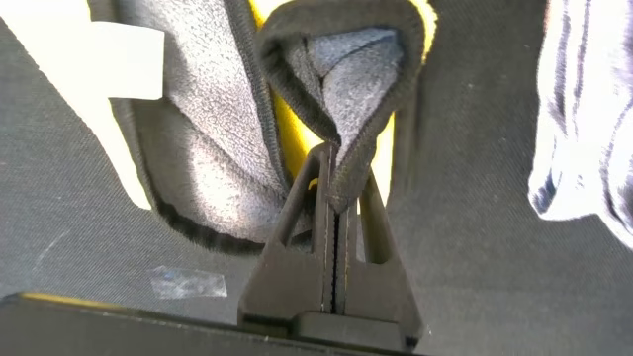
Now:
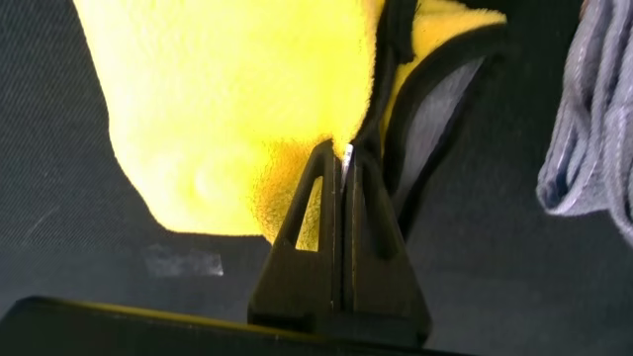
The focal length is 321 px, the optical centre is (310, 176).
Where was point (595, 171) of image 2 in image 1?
[579, 173]
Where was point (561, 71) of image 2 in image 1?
[534, 83]
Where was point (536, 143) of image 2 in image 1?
[522, 151]
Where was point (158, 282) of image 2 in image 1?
[163, 305]
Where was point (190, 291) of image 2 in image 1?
[194, 314]
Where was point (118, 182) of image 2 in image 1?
[126, 203]
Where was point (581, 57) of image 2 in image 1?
[548, 67]
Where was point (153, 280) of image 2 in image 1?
[158, 303]
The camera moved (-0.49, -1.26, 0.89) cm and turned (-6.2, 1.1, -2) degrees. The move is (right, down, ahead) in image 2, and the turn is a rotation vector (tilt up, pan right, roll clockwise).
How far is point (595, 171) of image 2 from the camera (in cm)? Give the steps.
Match in image 1: (579, 173)
Lens distortion: small
Without the rotation = (579, 173) rotated by (6.2, -1.1, 2) degrees = (571, 148)
Shift in x = 571 − 595 = -24 px
Pixels from centre = 571 − 310 = 261 px
Depth = (focal length × move right − pixels from centre × move ahead) / shift = (321 × (-0.49) − 261 × 0.89) / (-24) = (-157.29 − 232.29) / (-24) = -389.58 / (-24) = 16.2 cm
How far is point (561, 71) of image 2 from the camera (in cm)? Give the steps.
Match in image 1: (534, 83)
Lens distortion: small
Without the rotation = (534, 83) rotated by (6.2, -1.1, 2) degrees = (537, 54)
Shift in x = 537 − 561 = -24 px
Pixels from centre = 537 − 310 = 227 px
Depth = (focal length × move right − pixels from centre × move ahead) / shift = (321 × (-0.49) − 227 × 0.89) / (-24) = (-157.29 − 202.03) / (-24) = -359.32 / (-24) = 15.0 cm
